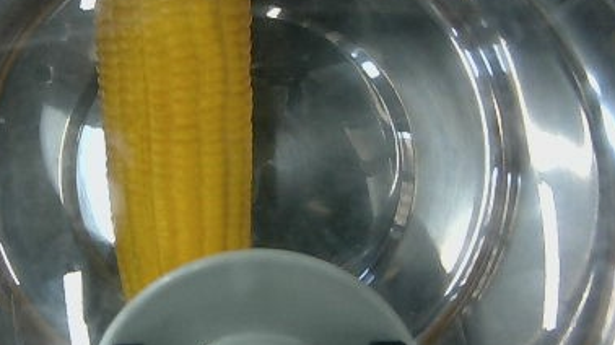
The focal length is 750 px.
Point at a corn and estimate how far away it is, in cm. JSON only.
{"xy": [171, 25], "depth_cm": 22.2}
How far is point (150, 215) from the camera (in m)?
0.238
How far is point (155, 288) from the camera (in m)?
0.149
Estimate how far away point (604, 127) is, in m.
0.203
